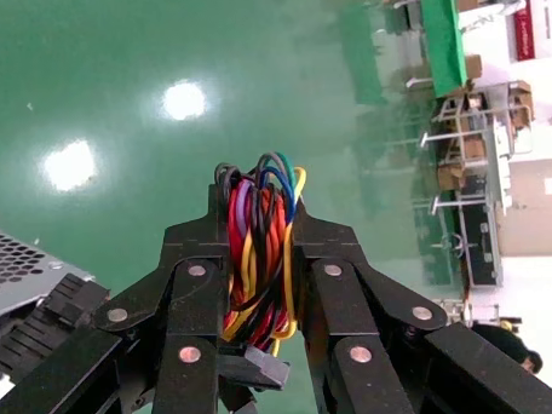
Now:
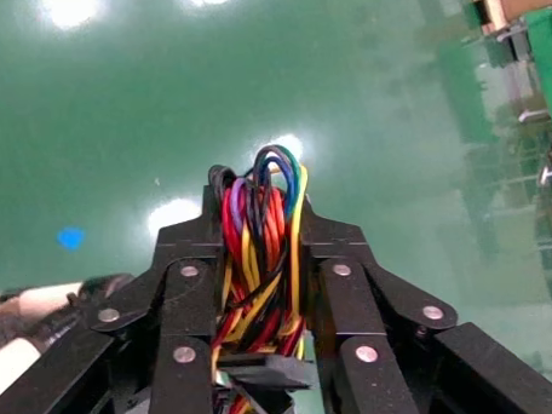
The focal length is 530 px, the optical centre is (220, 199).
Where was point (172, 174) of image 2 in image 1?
[46, 102]
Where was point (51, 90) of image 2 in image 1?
out of view
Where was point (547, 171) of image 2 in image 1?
[427, 136]
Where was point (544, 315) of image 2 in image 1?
[412, 268]
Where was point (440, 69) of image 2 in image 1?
[340, 30]
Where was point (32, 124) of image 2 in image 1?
out of view
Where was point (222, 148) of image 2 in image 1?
[108, 83]
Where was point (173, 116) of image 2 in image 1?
[52, 42]
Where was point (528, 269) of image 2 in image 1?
[401, 224]
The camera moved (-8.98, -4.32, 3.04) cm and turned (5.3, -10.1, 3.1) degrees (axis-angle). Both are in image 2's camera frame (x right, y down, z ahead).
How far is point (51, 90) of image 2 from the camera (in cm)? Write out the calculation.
Match in image 1: out of view, so can't triangulate
Depth by eye ≈ 134.1 cm
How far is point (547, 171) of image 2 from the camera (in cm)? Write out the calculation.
Match in image 1: (427, 136)
Lens distortion: small
With the camera's turn undone = (427, 136) rotated by (-5.3, 10.1, -3.1) degrees = (539, 167)
Disparity in x = 539 - 547 = -8 px, too small to triangulate
Depth by eye ≈ 580.0 cm
